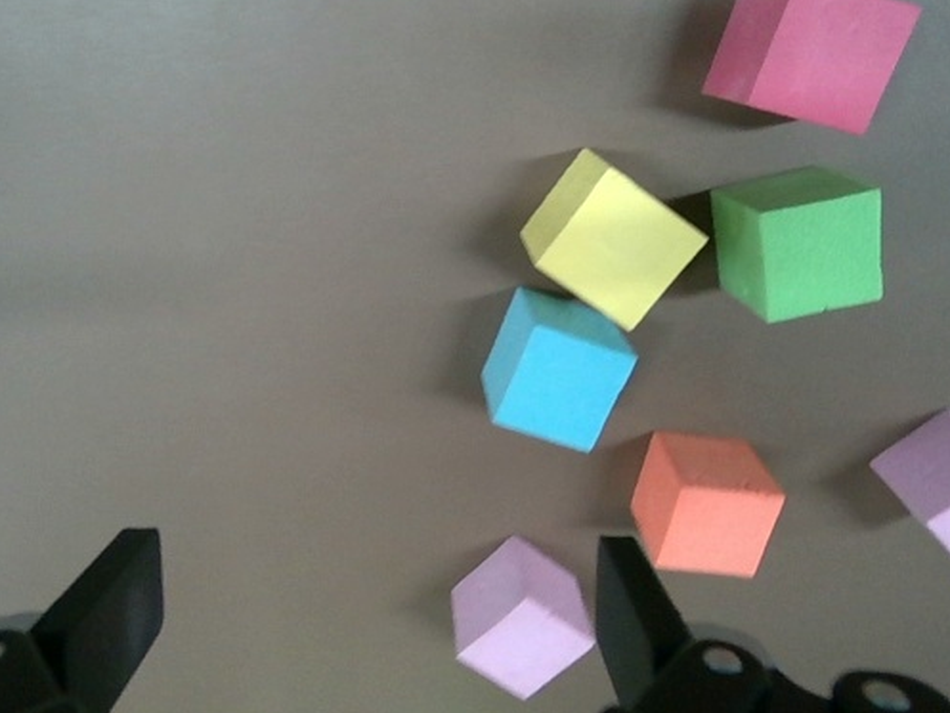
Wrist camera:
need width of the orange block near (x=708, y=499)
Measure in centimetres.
Maybe 8.6 centimetres.
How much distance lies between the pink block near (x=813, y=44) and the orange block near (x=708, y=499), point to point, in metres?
approx 0.249 metres
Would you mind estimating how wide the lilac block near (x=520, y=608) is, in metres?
I'd estimate 0.092 metres.
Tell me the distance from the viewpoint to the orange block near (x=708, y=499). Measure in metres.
Approximately 0.424 metres.
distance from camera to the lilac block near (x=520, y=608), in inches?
Around 17.7 inches.
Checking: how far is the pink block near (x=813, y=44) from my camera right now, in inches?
Looks like 13.1 inches.
